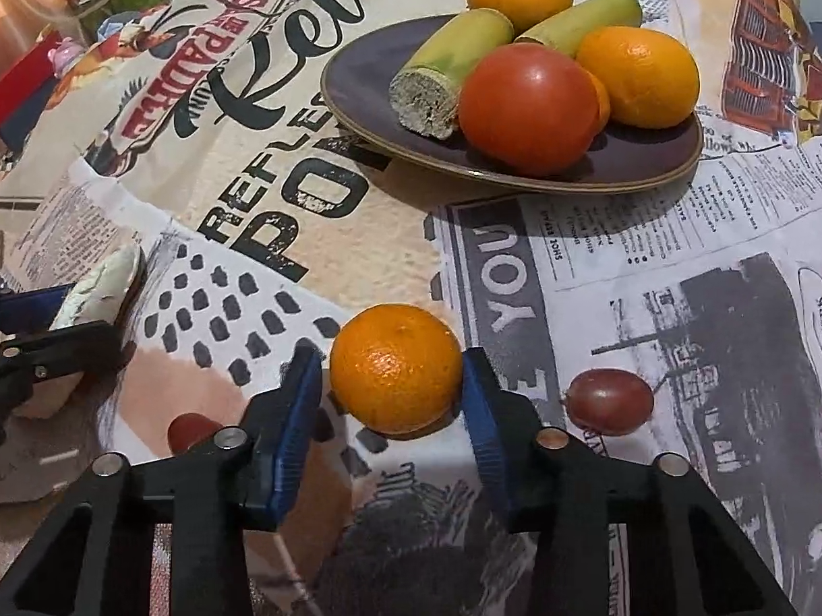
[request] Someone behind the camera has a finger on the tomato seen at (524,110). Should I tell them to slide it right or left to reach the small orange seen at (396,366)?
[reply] left
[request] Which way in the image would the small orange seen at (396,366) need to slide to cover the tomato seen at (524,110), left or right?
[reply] right
